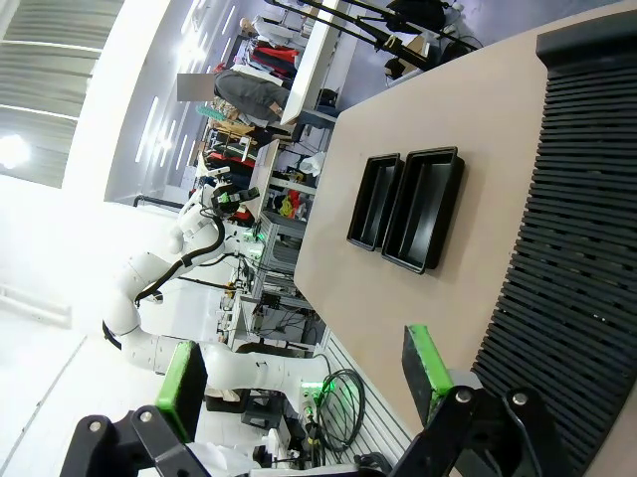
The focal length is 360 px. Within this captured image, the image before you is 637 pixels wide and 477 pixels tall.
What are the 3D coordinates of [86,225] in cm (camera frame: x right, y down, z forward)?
(-274.4, -25.9, 360.7)

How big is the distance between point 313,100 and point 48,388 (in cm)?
353.3

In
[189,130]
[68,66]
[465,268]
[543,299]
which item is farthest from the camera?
[189,130]

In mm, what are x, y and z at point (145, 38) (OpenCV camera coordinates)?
(-2055, -2470, 3396)

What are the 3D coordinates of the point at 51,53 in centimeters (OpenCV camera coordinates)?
(-321.6, -232.6, 297.0)

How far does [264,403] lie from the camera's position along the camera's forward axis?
344.9 cm

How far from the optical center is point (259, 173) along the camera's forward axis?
9.543ft

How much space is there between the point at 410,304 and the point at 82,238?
4.26m

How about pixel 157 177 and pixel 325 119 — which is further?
pixel 157 177

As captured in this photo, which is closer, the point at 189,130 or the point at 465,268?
the point at 465,268

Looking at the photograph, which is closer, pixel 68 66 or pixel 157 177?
pixel 68 66

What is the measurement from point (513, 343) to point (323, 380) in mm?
832

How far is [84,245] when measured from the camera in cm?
363.6

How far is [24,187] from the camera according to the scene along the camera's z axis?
3250 mm

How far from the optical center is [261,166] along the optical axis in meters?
2.92

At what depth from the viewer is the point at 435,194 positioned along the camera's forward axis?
0.55 meters

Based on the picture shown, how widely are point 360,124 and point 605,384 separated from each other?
86.8cm

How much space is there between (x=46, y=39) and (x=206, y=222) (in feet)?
13.89

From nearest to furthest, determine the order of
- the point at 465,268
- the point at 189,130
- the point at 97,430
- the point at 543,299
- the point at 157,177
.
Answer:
the point at 97,430
the point at 543,299
the point at 465,268
the point at 157,177
the point at 189,130

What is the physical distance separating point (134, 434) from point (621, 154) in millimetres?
381

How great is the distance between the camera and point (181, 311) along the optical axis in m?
2.65

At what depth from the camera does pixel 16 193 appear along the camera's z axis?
322.3 centimetres

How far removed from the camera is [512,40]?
1.370ft
